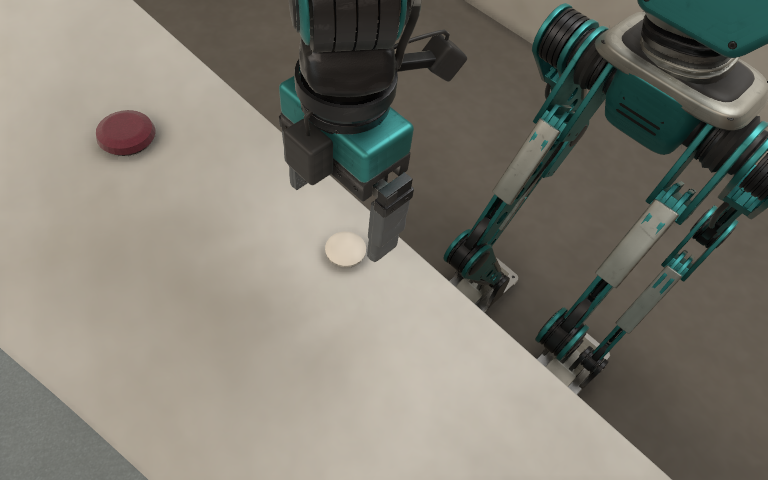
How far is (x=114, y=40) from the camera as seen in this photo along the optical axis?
0.75 m

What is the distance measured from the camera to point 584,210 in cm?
162.8

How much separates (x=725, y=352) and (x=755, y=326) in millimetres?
127

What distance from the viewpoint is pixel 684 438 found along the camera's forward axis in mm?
1284

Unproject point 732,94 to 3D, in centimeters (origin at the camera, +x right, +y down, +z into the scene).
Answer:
(42.4, -17.7, 70.5)

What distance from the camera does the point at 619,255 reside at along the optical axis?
0.84 metres

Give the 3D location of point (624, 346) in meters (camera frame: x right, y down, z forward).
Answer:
(0.582, 0.258, 1.400)

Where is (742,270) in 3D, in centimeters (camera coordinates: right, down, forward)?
(96.3, 8.2, 155.4)

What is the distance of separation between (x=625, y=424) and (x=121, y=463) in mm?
1139

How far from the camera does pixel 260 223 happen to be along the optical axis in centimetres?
61.1

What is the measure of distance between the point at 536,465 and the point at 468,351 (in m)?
0.11

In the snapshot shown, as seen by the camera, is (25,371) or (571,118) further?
(571,118)

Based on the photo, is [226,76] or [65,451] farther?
[226,76]

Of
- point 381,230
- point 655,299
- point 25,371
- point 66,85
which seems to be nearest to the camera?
point 381,230

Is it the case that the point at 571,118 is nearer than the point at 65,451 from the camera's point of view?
No

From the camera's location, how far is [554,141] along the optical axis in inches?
34.02

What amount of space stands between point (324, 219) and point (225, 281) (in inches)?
4.83

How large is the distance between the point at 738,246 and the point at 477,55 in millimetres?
999

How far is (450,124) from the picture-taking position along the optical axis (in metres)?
1.78

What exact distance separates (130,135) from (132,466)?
354 millimetres

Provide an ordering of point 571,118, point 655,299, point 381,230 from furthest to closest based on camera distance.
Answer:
point 655,299 > point 571,118 > point 381,230

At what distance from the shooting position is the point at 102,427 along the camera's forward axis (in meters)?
0.48

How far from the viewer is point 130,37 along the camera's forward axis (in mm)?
760
